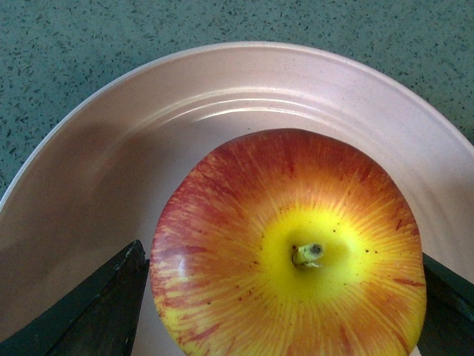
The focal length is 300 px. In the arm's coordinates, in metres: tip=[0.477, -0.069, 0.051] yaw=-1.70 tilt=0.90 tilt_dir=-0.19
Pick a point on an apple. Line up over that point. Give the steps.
Apple: at (289, 253)
Where the gripper would land: (262, 244)
Offset right in the image ≈ 0.000 m
Offset up in the image ≈ -0.007 m
Image right, in the arm's axes = (cos(yaw), sin(yaw)) = (cos(-1.70), sin(-1.70)) = (-0.129, -0.992)
Image up, in the arm's axes = (-sin(yaw), cos(yaw)) = (0.992, -0.129)
Move = offset right × image right + offset up × image up = 0.000 × (-0.129, -0.992) + (-0.007) × (0.992, -0.129) = (-0.007, 0.001) m
Goal = tip + move = (0.477, -0.069) + (-0.007, 0.001) = (0.470, -0.068) m
Length of the move = √((-0.007)² + 0.001²) = 0.007 m
Already lined up (within 0.02 m)? 0.007 < 0.02, so yes
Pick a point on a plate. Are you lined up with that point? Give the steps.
Plate: at (111, 170)
Where the gripper would land: (262, 244)
Offset right in the image ≈ -0.060 m
Offset up in the image ≈ 0.032 m
Image right, in the arm's axes = (cos(yaw), sin(yaw)) = (cos(-1.70), sin(-1.70)) = (-0.129, -0.992)
Image up, in the arm's axes = (-sin(yaw), cos(yaw)) = (0.992, -0.129)
Move = offset right × image right + offset up × image up = -0.060 × (-0.129, -0.992) + 0.032 × (0.992, -0.129) = (0.039, 0.055) m
Goal = tip + move = (0.477, -0.069) + (0.039, 0.055) = (0.516, -0.014) m
Length of the move = √(0.039² + 0.055²) = 0.067 m
Lined up (within 0.02 m)? 0.067 ≥ 0.02, so no
